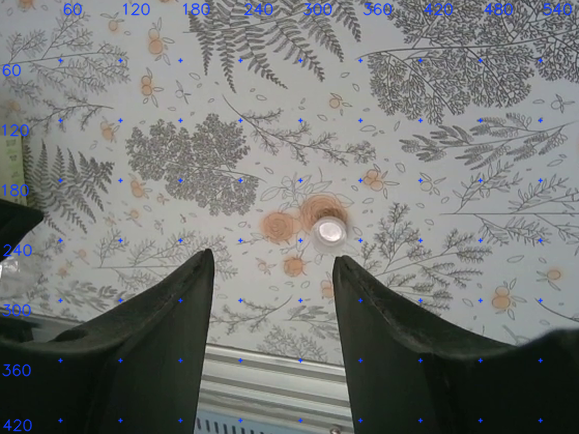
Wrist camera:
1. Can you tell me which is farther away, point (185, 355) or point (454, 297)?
point (454, 297)
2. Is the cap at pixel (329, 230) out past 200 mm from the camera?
yes
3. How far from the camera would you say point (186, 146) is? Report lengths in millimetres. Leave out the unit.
354
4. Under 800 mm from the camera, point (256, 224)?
yes
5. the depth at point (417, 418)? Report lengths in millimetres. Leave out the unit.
64
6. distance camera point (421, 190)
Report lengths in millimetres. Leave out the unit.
316
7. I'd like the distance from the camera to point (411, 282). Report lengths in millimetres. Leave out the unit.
344
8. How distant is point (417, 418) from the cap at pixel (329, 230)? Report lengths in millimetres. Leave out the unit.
280
